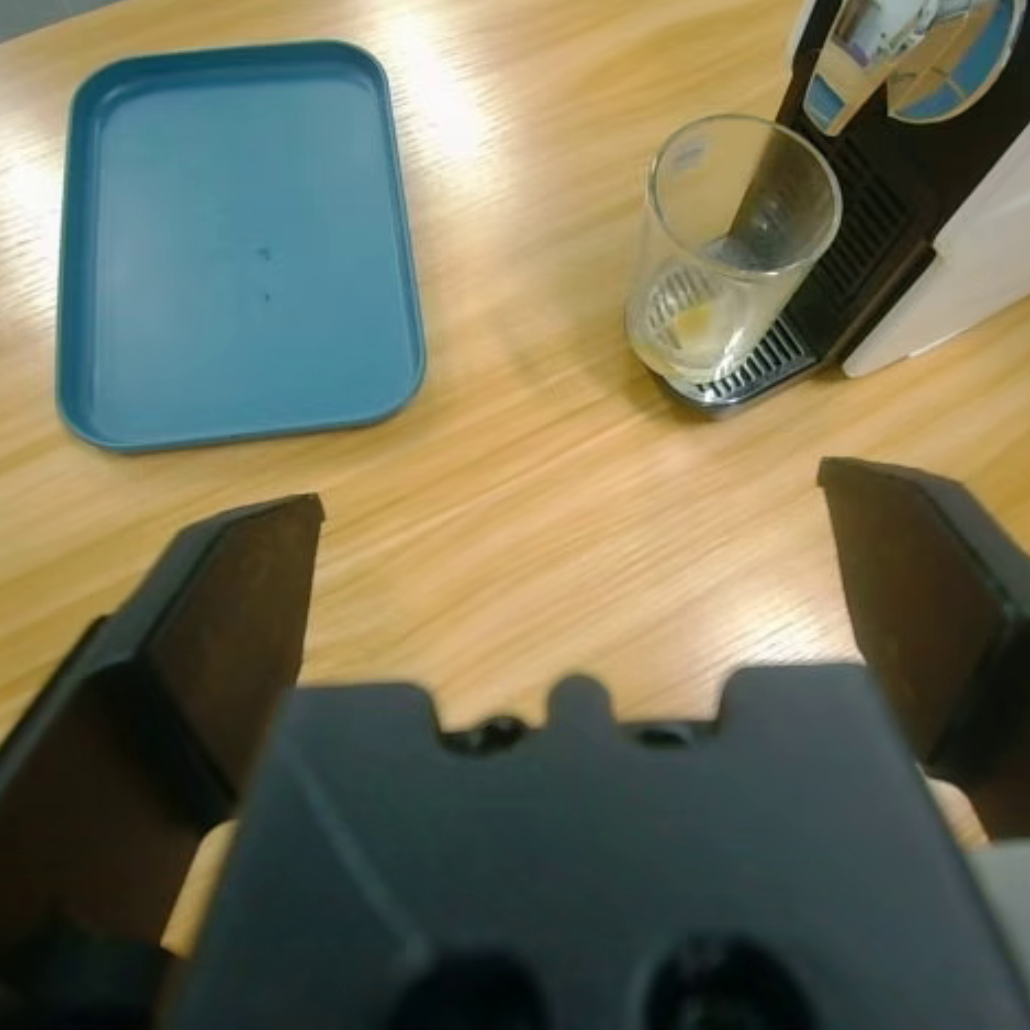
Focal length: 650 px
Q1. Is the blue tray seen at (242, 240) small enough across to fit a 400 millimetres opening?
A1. yes

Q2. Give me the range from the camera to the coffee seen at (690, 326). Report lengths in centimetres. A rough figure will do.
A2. 26 centimetres

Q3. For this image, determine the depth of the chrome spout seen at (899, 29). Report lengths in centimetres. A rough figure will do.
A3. 18 centimetres

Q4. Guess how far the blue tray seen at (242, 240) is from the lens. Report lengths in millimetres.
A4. 335 millimetres

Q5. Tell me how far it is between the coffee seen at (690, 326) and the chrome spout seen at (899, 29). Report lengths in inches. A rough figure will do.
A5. 4 inches

